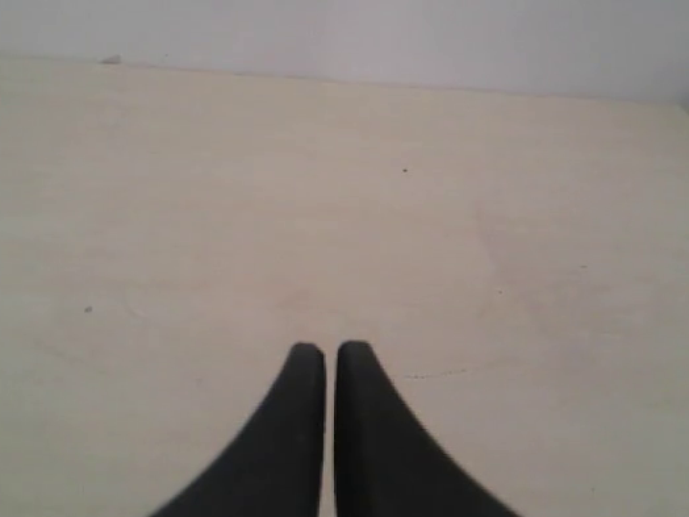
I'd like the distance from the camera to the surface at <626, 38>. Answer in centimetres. 59.6 centimetres.
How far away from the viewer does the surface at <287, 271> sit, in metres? 0.389 metres.
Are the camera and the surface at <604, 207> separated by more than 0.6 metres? No.
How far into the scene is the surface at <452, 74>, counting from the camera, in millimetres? 615 millimetres.
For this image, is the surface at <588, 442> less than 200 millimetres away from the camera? No.
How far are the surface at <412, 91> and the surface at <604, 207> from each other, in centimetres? 22.9 centimetres.
